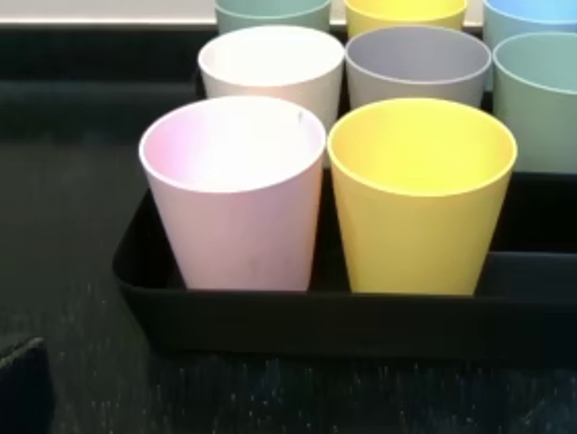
Determine whether the pink cup located at 234,148 is narrower than 3 centimeters. Reply YES or NO.
NO
the yellow cup located at 420,150 how wide
Report lengths in centimeters.
7 centimeters, roughly.
Depth to the yellow cup located at 420,150, please. Report lengths in centimeters.
31 centimeters from the camera.
How far does the camera sit from the pink cup located at 234,148? Report lengths in centimeters.
It's roughly 31 centimeters from the lens.
